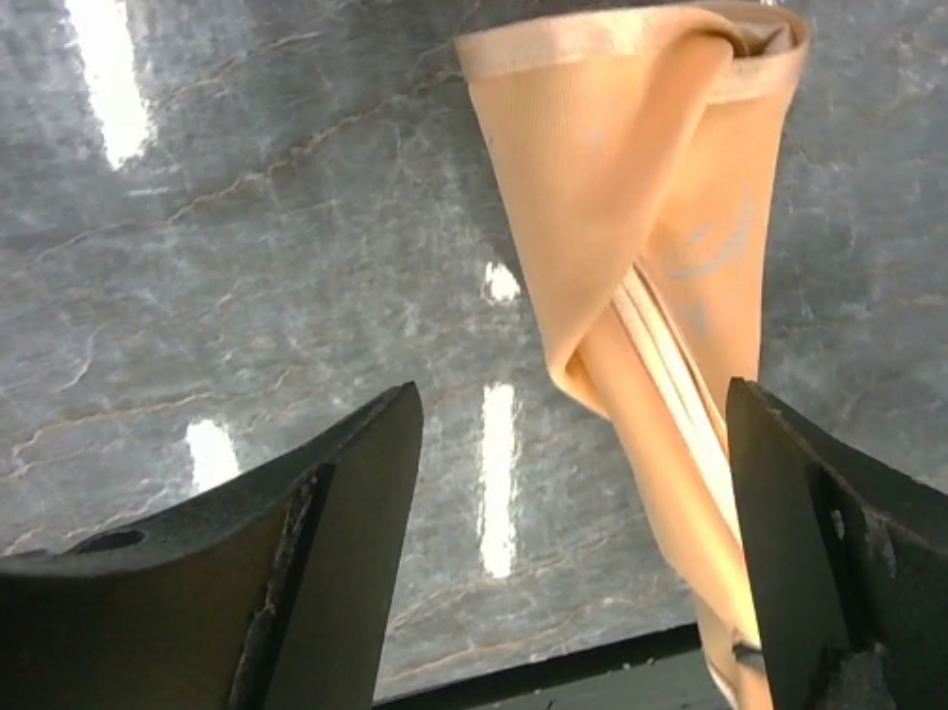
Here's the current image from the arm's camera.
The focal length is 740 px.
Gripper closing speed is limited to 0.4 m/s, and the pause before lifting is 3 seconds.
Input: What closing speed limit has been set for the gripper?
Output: The gripper's closing speed is limited to 0.4 m/s.
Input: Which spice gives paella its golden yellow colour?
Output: Saffron
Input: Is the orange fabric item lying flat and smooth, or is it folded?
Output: It is folded and twisted over itself.
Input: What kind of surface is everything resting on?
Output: A glossy grey marble-look surface
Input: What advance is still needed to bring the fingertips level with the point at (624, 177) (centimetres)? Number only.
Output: 3.6
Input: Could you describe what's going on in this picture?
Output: A light orange fabric item with a shiny band along its top edge lies on a grey, veined surface. Two dark gripper fingers reach in from the lower corners, and bright light reflections show on the glossy surface.
